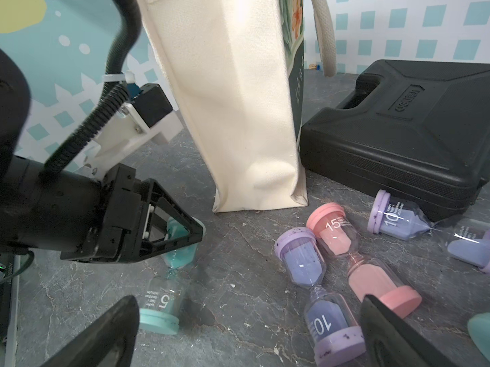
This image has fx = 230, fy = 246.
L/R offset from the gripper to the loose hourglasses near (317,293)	Right by 55 millimeters
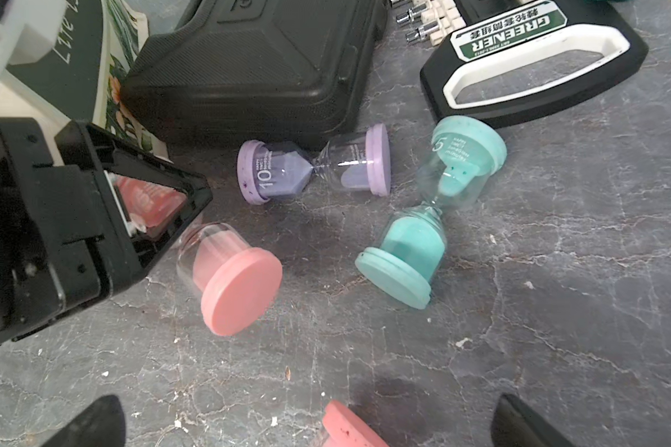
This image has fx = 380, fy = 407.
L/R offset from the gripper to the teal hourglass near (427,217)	Right by 64 millimeters
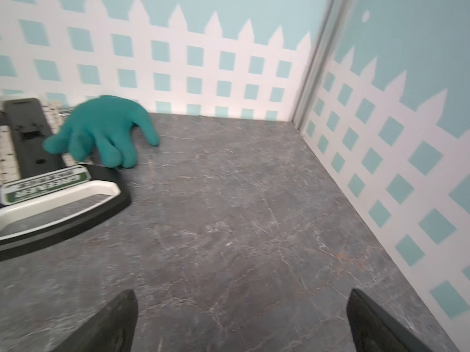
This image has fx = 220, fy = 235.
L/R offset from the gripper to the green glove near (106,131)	Left by 194 millimeters
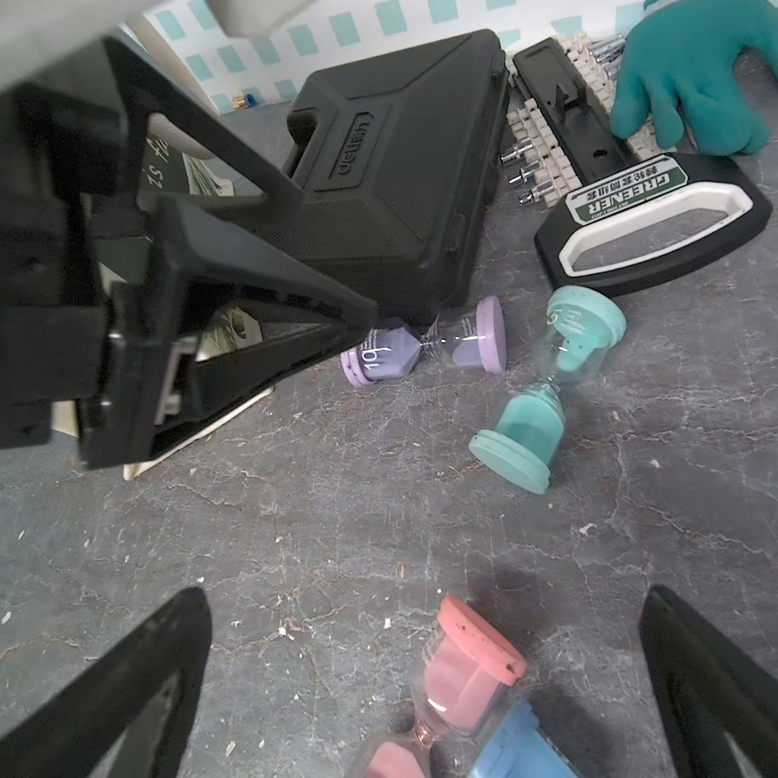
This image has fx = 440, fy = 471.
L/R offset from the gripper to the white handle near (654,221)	Right by 141 millimeters
